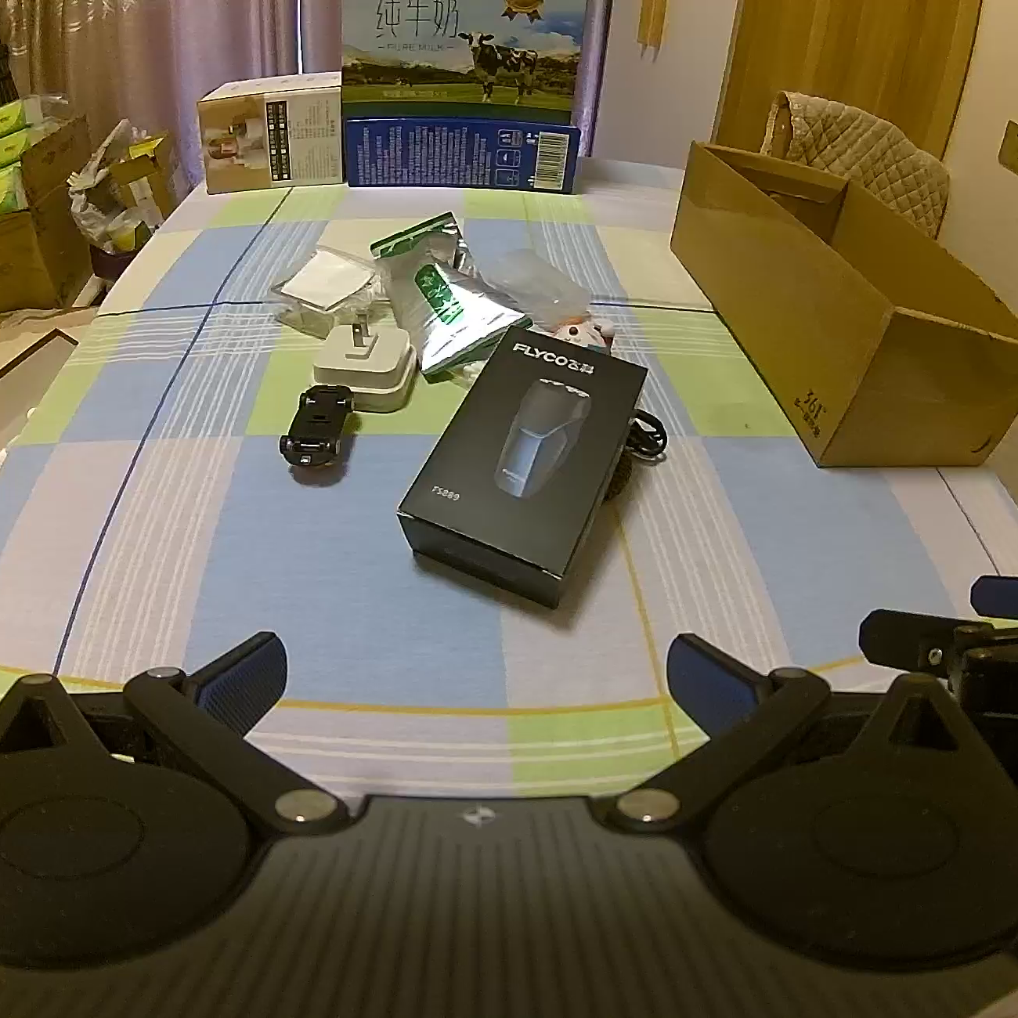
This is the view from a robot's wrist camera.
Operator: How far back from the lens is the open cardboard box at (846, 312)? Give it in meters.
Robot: 0.304 meters
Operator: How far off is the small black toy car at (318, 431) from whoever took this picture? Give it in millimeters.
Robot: 321 millimeters
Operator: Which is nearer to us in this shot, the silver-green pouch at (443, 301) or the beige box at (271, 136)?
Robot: the silver-green pouch
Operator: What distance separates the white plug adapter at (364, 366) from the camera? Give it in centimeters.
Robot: 35.2 centimeters
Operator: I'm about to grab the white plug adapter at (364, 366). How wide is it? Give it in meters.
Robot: 0.067 meters
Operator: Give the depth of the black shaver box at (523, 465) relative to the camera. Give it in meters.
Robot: 0.262 meters
